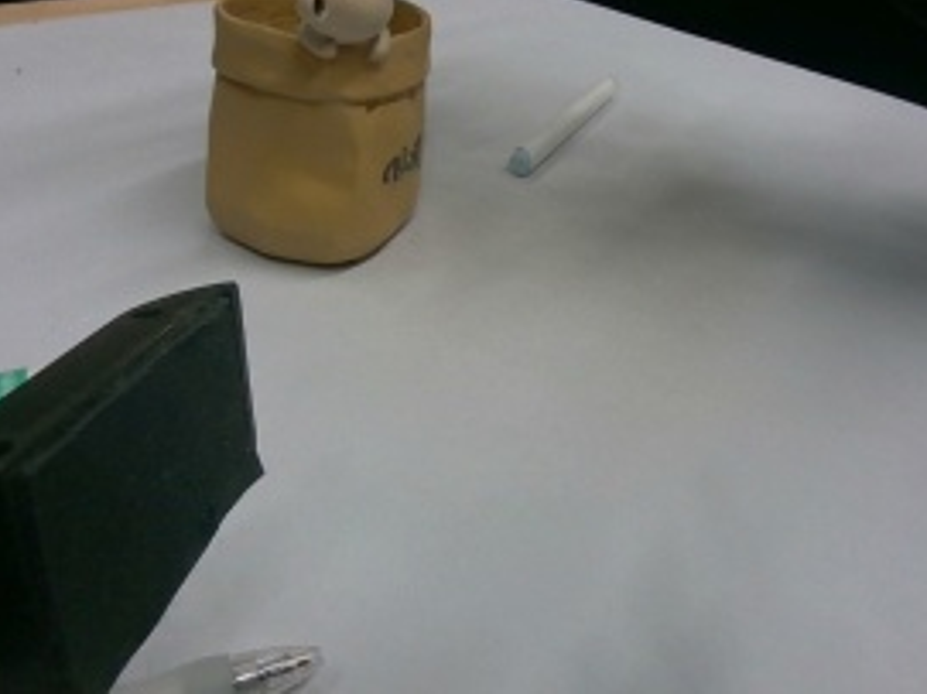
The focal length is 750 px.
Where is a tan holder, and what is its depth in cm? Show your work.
Location: (309, 145)
Edges: (211, 117), (422, 133)
Apparent size = √((422 − 211)² + (133 − 117)²) = 212 px
Actual size ≈ 7.0 cm
Distance from the camera = focal length × actual size / apparent size = 750 × 7.0 / 212 = 24.8 cm
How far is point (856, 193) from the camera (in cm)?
40.5
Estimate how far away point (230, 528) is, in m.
0.170
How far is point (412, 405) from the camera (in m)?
0.212
